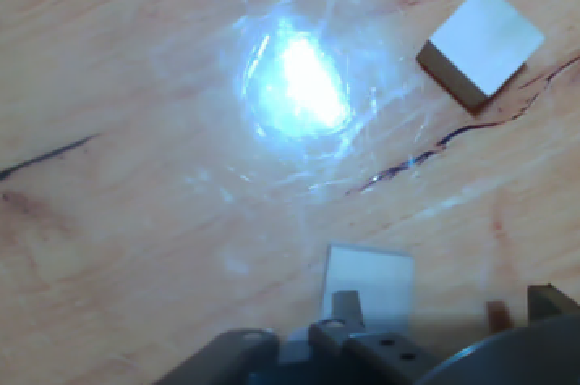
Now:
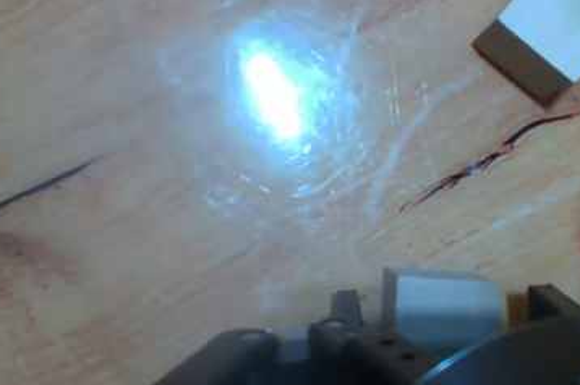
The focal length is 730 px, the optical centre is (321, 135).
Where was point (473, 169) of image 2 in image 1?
[410, 163]
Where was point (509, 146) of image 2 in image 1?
[441, 146]
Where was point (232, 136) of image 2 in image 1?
[208, 124]
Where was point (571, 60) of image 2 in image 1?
[487, 79]
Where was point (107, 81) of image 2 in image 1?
[107, 71]
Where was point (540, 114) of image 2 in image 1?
[469, 120]
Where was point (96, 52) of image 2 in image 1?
[99, 46]
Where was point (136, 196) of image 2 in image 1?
[125, 169]
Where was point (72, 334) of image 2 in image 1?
[65, 279]
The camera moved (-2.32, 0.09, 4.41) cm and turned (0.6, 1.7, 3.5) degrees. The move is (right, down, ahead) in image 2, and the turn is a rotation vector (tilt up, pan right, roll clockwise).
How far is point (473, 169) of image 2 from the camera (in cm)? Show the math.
Match in image 1: (410, 163)
Lens distortion: small
Without the rotation = (410, 163) rotated by (-0.6, -1.7, -3.5) degrees = (390, 166)
Disparity in x = 390 − 473 = -83 px
Pixels from centre = 390 − 321 = 69 px
Depth = (focal length × move right − pixels from centre × move ahead) ÷ disparity = (730 × (-2.32) − 69 × 4.41) ÷ (-83) = (-1693.6 − 304.29) ÷ (-83) = -1997.89 ÷ (-83) = 24.1 cm
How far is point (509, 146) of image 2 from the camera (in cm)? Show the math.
Match in image 1: (441, 146)
Lens distortion: small
Without the rotation = (441, 146) rotated by (-0.6, -1.7, -3.5) degrees = (420, 147)
Disparity in x = 420 − 509 = -89 px
Pixels from centre = 420 − 321 = 99 px
Depth = (focal length × move right − pixels from centre × move ahead) ÷ disparity = (730 × (-2.32) − 99 × 4.41) ÷ (-89) = (-1693.6 − 436.59) ÷ (-89) = -2130.19 ÷ (-89) = 23.9 cm
